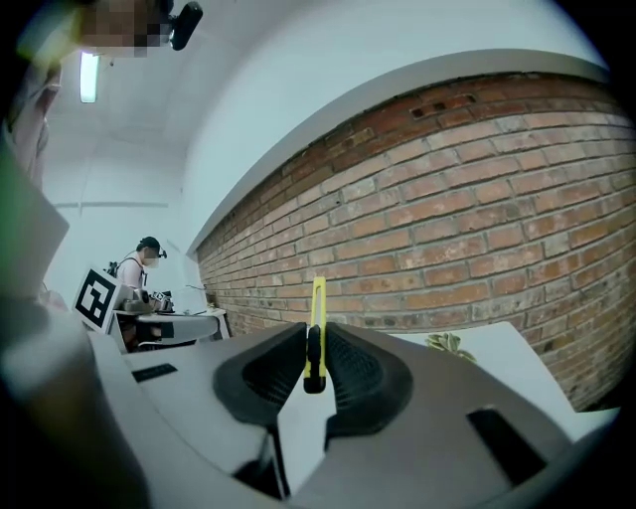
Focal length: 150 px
Could you check which is nearer to the camera, pixel x=251, y=301 or pixel x=296, y=254?
The nearer one is pixel x=296, y=254.

For pixel x=246, y=241 and pixel x=268, y=209, whose distance to the camera is larger?
Pixel x=246, y=241 is farther.

Pixel x=209, y=183 vs pixel x=419, y=128, which is nearer the lens?
Going with pixel x=419, y=128.

Camera distance of pixel x=212, y=249?
I'd estimate 46.4 in.

What's the spatial distance between pixel x=246, y=241 and pixel x=296, y=254?
~15.7 in

Estimate, in the real 3D scene, the distance from pixel x=212, y=249 to pixel x=251, y=301.
Best guess: 29.6 in.

